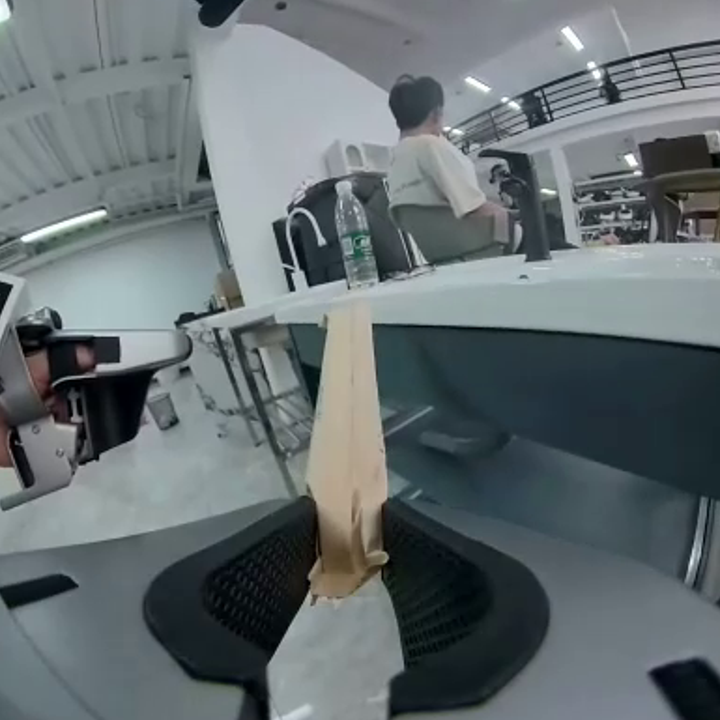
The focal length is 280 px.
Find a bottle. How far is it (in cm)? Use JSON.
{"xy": [350, 212], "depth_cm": 52.6}
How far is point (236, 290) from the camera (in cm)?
241.8
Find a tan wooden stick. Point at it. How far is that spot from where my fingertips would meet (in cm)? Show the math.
Where the fingertips would meet: at (332, 494), depth ≈ 10.7 cm
Tan wooden stick: at (345, 472), depth ≈ 10.8 cm
Ahead = object depth − fingertip depth = 10.8 − 10.7 = 0.1 cm
Right of the fingertips ≈ 0.5 cm
Down from the fingertips ≈ -0.9 cm
Distance = √(ahead² + right² + down²) = √(0.1² + 0.5² + (-0.9)²) = 1.0 cm
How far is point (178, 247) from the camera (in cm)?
388.6
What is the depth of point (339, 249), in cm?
141.6
